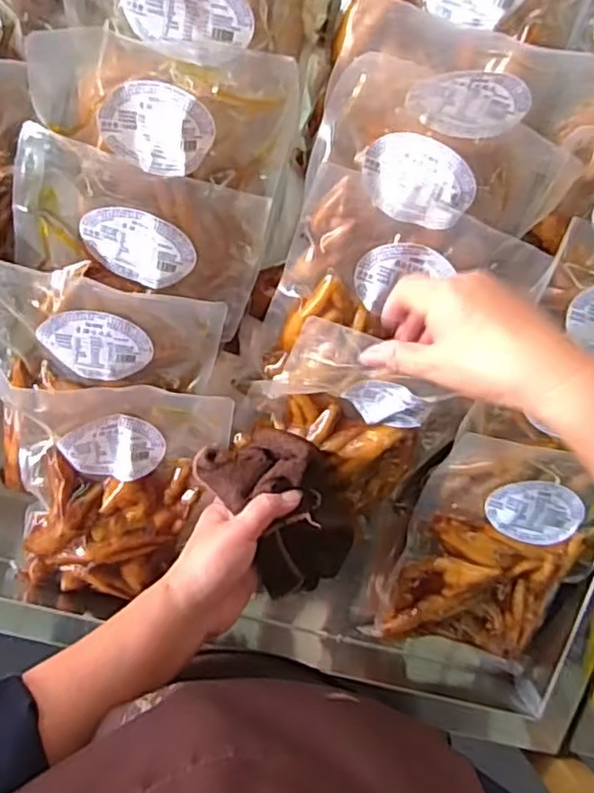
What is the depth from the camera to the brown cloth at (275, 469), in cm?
52.4
